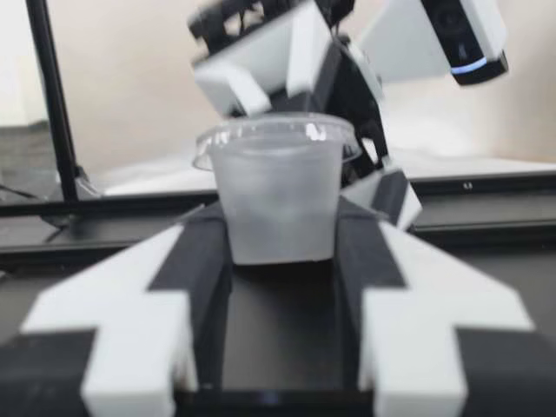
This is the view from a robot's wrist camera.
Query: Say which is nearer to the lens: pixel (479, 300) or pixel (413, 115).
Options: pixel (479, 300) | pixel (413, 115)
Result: pixel (479, 300)
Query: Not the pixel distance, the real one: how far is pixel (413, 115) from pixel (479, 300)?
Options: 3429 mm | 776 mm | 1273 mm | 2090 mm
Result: 776 mm
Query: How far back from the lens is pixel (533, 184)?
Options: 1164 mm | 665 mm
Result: 665 mm
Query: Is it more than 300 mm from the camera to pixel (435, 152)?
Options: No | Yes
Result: Yes
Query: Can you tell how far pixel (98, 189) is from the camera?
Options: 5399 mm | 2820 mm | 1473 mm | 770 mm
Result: 770 mm
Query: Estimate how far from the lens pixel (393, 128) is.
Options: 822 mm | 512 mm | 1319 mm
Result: 822 mm
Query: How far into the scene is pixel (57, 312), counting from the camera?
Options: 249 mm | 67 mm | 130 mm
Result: 67 mm
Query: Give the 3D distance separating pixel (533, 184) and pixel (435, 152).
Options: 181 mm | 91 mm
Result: 181 mm
